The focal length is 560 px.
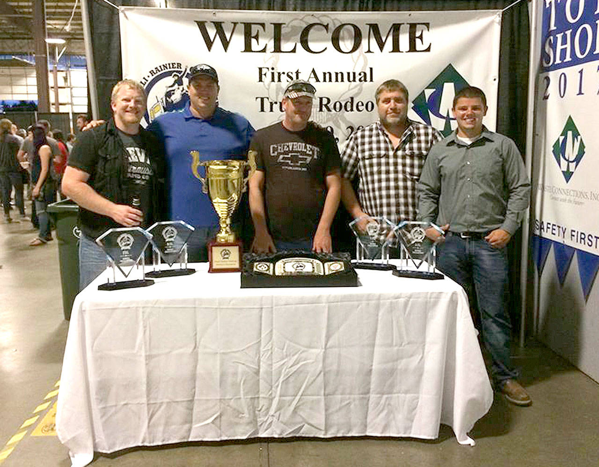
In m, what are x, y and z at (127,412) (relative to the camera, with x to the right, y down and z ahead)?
(-0.60, 0.62, 1.94)

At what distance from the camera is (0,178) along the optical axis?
26.0 feet

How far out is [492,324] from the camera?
2529mm

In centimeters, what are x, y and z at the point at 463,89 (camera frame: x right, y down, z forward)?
(72, -63, 246)

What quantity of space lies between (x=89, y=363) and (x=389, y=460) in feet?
3.56

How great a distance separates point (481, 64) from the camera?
10.0 feet

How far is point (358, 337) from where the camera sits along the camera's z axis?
1932 mm

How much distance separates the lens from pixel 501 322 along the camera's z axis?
2512 millimetres

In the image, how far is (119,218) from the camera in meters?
2.25

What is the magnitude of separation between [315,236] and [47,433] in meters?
1.38

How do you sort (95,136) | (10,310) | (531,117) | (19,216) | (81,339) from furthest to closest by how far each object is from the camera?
(19,216)
(10,310)
(531,117)
(95,136)
(81,339)

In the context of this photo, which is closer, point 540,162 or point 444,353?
point 444,353

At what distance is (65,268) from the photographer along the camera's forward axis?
11.8ft

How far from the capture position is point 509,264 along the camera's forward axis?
3322 mm

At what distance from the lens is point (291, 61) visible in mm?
3018

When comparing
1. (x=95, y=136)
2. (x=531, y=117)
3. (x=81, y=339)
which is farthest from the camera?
(x=531, y=117)

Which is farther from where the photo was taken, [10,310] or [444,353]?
[10,310]

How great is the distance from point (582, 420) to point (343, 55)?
2097 mm

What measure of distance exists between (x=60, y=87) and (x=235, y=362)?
23.0m

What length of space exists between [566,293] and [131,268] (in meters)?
2.21

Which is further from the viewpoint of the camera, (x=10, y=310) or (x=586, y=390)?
(x=10, y=310)

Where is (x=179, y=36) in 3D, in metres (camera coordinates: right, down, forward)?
(-0.63, -1.04, 2.94)

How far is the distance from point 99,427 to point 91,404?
0.10m
